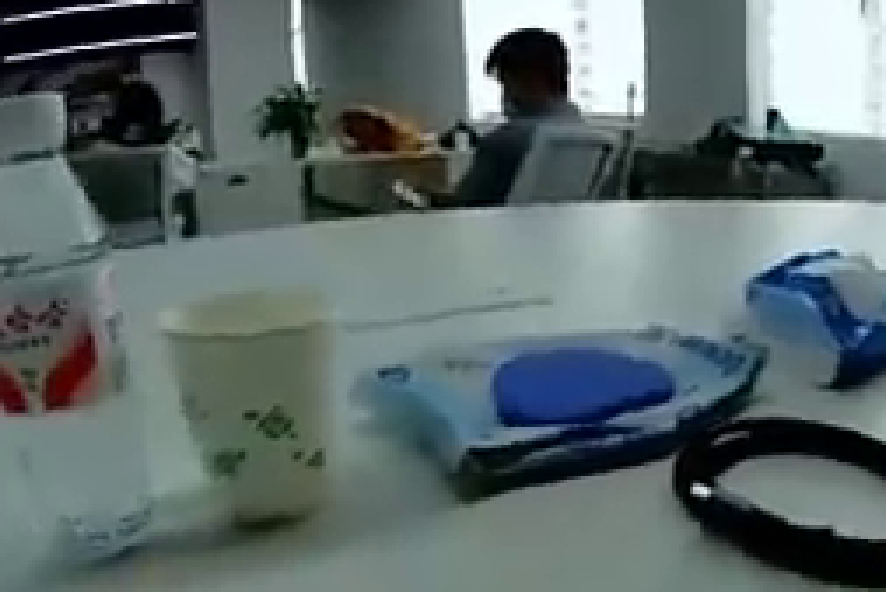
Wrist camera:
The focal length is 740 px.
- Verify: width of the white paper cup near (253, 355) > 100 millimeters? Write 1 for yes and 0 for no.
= 0
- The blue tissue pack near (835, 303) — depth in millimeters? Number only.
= 431
